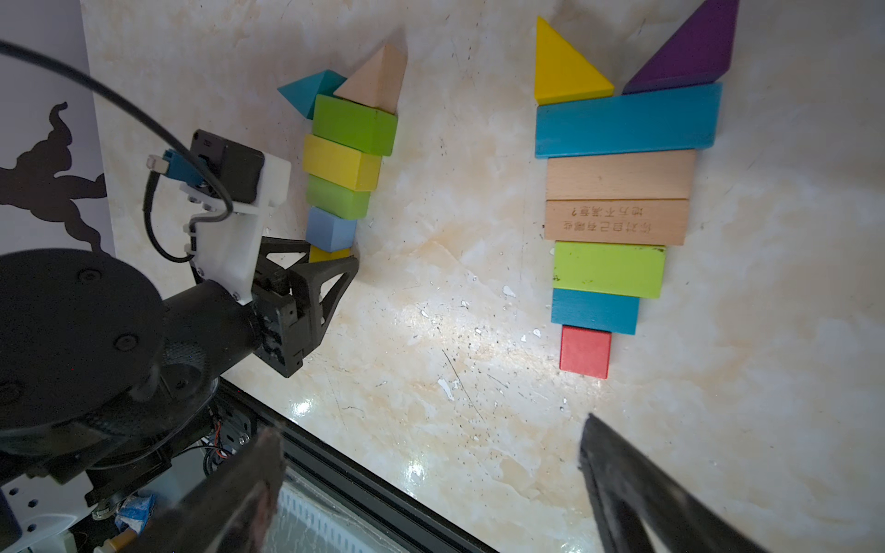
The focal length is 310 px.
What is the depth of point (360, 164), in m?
0.24
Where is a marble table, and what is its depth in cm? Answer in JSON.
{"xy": [430, 296], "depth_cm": 27.1}
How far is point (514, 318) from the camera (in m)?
0.24
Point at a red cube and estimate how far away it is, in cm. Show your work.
Position in the image: (585, 351)
Endpoints: (582, 374), (588, 329)
Apparent size = sqrt((588 - 582)^2 + (374 - 329)^2) = 45 px
Real size: about 3.0 cm
Depth = focal length * real size / apparent size = 310 * 3.0 / 45 = 20.7 cm
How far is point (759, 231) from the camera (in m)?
0.17
